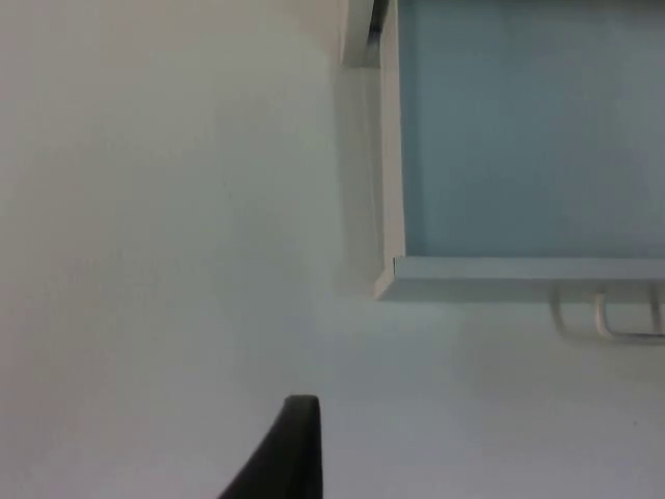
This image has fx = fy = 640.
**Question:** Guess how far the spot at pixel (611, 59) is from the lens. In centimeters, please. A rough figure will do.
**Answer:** The spot at pixel (611, 59) sits about 44 cm away.

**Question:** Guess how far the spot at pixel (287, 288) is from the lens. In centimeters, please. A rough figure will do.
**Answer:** The spot at pixel (287, 288) sits about 39 cm away.

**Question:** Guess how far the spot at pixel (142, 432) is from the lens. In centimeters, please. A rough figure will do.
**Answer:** The spot at pixel (142, 432) sits about 36 cm away.

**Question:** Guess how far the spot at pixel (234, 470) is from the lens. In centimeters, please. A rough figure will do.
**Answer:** The spot at pixel (234, 470) sits about 35 cm away.

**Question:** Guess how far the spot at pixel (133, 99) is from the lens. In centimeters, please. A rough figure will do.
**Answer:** The spot at pixel (133, 99) sits about 43 cm away.

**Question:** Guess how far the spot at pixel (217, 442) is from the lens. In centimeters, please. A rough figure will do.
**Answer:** The spot at pixel (217, 442) sits about 36 cm away.

